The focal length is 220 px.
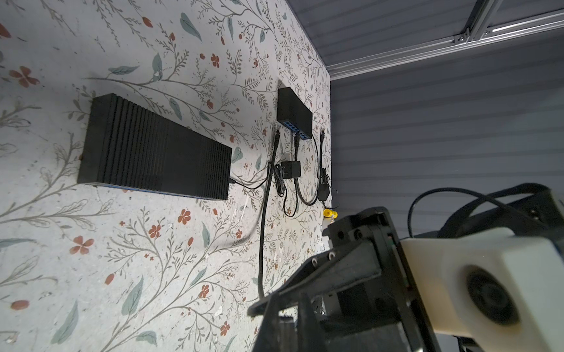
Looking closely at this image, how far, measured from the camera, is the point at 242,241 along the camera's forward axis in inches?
13.79

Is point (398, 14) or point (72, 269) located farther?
point (398, 14)

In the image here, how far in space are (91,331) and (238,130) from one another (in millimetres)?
265

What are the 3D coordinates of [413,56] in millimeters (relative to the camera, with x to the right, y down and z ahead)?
(451, -382, 745)

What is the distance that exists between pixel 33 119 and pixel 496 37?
101.1cm

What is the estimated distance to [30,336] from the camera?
148mm

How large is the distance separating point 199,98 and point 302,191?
357 mm

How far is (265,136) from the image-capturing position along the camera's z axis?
16.52 inches

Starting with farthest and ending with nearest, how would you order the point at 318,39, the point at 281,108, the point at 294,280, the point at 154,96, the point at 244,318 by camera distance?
the point at 318,39 > the point at 281,108 > the point at 244,318 > the point at 154,96 > the point at 294,280

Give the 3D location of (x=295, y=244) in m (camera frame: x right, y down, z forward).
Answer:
(0.035, 0.156, 0.530)

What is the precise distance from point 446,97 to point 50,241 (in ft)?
3.090

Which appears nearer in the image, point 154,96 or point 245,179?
point 154,96

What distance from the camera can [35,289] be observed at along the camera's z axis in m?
0.151

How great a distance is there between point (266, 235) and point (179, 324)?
198 millimetres

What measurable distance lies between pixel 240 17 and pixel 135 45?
0.204 metres

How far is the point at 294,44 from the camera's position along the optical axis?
1.806 feet

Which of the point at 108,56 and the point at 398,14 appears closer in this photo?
the point at 108,56

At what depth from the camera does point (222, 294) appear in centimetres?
30.6

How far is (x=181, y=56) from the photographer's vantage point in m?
0.260

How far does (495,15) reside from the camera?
1.950 ft

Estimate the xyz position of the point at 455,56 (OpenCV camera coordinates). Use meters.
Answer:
(0.568, -0.365, 0.705)

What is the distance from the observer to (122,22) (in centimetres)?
20.5

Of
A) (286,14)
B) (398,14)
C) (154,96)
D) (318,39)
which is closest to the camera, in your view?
(154,96)
